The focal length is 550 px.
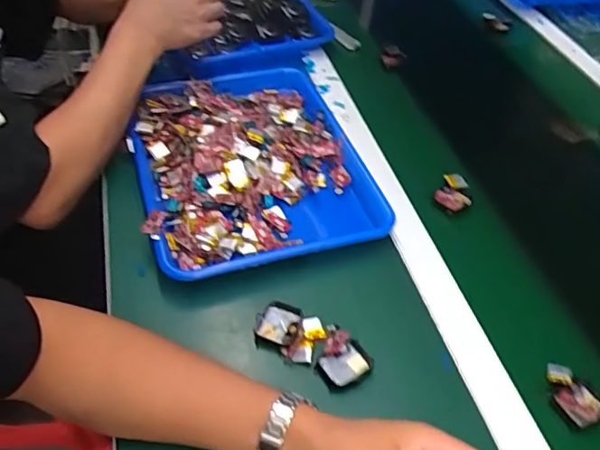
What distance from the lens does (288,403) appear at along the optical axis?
405 millimetres

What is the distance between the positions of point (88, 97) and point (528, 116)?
0.95 m

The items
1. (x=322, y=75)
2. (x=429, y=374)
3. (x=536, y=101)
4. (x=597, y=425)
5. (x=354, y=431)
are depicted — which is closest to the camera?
(x=354, y=431)

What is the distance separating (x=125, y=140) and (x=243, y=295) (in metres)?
0.25

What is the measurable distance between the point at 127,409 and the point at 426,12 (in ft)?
3.44

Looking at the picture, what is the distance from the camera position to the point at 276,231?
0.58 metres

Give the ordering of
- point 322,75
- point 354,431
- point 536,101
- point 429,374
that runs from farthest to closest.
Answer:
point 536,101
point 322,75
point 429,374
point 354,431

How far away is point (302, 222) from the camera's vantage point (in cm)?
60.2

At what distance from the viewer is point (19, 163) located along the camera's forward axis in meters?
0.55

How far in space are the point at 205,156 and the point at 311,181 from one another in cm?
12.2

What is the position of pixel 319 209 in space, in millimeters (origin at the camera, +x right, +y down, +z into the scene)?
(22, -18, 617)

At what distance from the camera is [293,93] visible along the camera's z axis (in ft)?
2.45

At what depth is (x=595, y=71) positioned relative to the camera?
2.830ft

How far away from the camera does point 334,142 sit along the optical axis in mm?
667

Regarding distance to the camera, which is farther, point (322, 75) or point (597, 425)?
point (322, 75)

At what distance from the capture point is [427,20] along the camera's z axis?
3.891 ft

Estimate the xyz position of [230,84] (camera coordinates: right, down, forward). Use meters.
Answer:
(-0.094, -0.190, 0.750)

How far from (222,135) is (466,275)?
0.30m

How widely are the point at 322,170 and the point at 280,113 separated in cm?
11.7

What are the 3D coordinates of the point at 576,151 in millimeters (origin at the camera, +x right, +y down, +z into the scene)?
(497, -133, 999)

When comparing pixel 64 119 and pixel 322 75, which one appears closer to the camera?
pixel 64 119

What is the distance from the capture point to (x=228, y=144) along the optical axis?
0.63 meters
